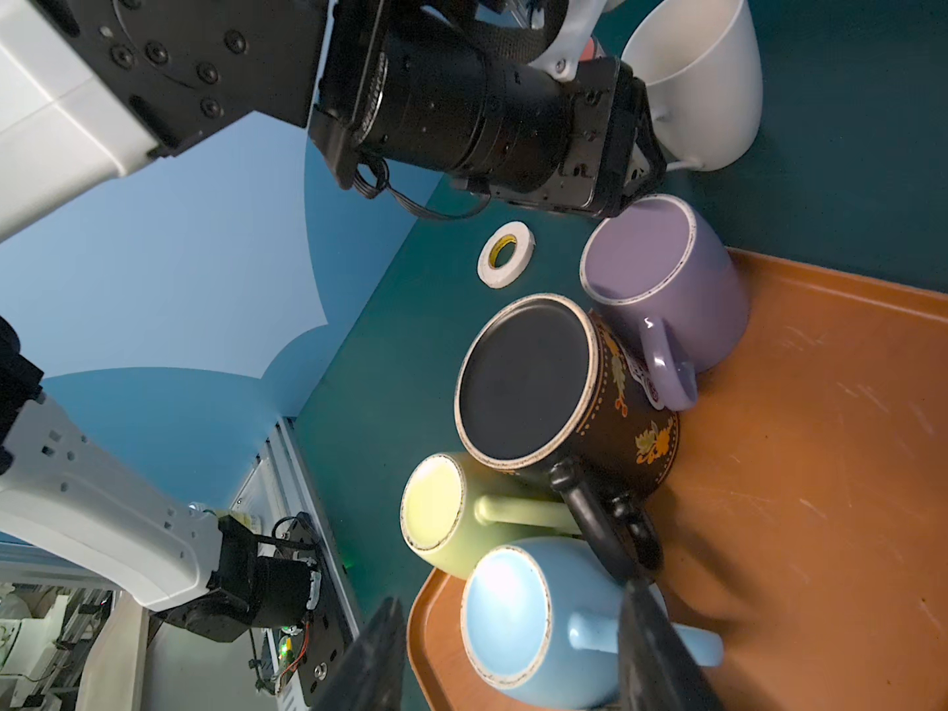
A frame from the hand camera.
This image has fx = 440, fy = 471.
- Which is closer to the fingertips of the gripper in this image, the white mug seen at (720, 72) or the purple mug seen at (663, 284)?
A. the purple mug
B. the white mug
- A. the purple mug
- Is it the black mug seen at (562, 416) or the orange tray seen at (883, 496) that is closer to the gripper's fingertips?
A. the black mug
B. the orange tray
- A. the black mug
